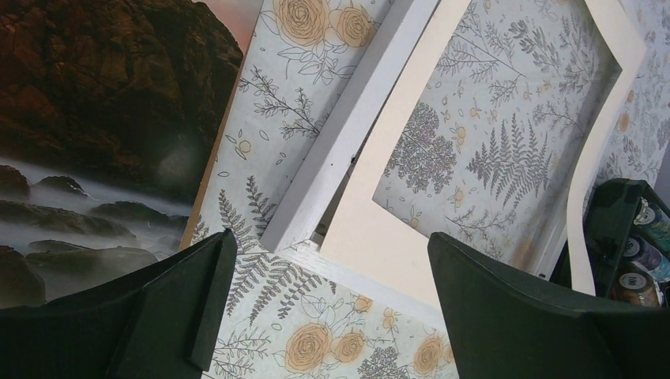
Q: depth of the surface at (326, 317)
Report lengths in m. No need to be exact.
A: 0.26 meters.
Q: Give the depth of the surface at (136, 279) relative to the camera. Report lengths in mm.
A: Depth: 88 millimeters.
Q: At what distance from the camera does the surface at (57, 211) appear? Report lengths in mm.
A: About 164 millimeters from the camera.
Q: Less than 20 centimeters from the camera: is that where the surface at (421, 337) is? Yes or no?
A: no
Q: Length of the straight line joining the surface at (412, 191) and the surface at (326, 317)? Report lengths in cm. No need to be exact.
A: Somewhere around 13 centimeters.
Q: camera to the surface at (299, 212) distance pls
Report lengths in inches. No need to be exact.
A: It's about 8 inches away.
